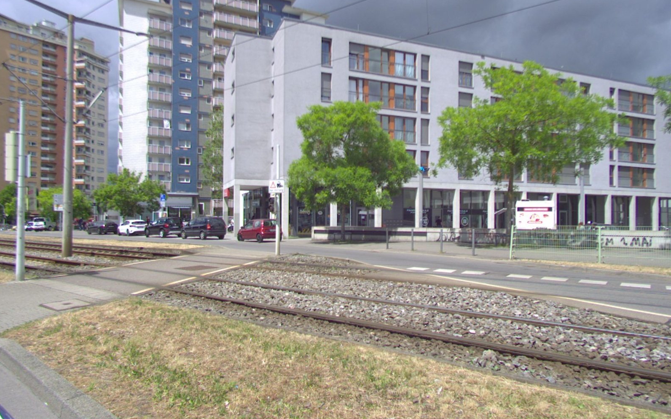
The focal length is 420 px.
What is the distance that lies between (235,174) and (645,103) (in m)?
46.9

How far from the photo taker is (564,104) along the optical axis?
14.6 m

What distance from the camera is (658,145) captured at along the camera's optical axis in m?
49.1

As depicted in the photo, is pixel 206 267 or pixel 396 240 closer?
pixel 206 267

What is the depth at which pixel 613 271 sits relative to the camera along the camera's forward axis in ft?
33.8

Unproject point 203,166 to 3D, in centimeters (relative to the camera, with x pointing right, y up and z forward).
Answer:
(-1854, 587, 5898)

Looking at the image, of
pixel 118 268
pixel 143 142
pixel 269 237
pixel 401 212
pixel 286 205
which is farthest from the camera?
pixel 143 142

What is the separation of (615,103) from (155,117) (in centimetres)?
6386

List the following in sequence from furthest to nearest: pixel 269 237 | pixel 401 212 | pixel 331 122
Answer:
pixel 401 212
pixel 269 237
pixel 331 122

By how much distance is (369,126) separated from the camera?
22.7m

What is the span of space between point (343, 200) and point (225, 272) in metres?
11.5

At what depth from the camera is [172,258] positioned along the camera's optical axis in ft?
45.6

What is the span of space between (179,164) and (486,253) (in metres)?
61.5

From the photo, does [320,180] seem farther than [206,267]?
Yes

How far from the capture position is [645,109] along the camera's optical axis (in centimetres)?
4852

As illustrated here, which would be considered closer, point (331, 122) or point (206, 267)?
point (206, 267)

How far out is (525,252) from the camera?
43.7ft

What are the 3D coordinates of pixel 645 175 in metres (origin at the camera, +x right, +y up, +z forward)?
(35.50, 3.77, 48.38)

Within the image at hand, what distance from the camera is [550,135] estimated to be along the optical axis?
16851mm

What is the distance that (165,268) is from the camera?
1133cm

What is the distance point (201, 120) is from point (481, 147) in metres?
59.2

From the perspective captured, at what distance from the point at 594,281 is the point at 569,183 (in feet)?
131

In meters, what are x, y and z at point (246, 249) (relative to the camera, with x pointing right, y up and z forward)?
(-3.82, -1.70, 18.07)
